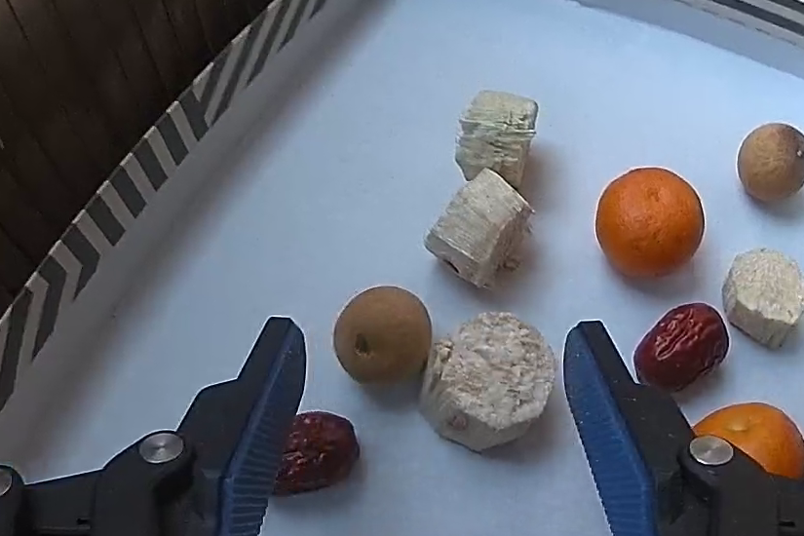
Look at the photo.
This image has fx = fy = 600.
Sweeping a sheet leftward across the whole view, which ends up covered first: the mandarin at [649, 220] or the pale round chunk?
the mandarin
Suppose the picture is reflected across a vertical line. Would the mandarin at [649, 220] then sit to the left or right of the darker longan at [774, 163]?
right
If the image were mistakenly rotated 180 degrees, which side of centre would the darker longan at [774, 163] land on, right or left?
left
If someone pokes the left side of the red date from the camera's perspective, does it slide closer or farther with respect to the pale round chunk?
closer
